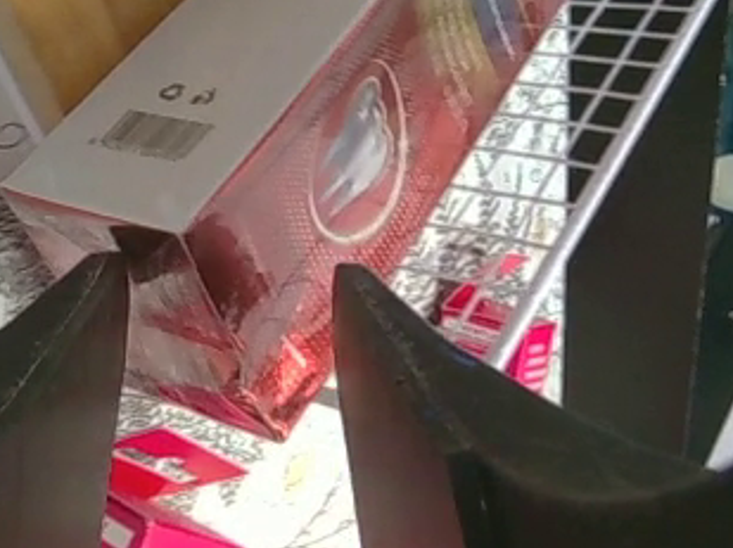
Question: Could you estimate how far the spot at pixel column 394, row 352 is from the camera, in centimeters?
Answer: 10.5

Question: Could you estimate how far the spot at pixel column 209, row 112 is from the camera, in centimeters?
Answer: 14.9

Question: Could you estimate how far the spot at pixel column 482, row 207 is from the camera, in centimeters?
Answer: 35.6

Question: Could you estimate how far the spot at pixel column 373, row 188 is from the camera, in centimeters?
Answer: 17.4

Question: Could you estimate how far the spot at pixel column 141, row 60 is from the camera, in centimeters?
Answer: 16.6

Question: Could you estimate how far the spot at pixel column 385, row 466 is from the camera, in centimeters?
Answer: 9.7

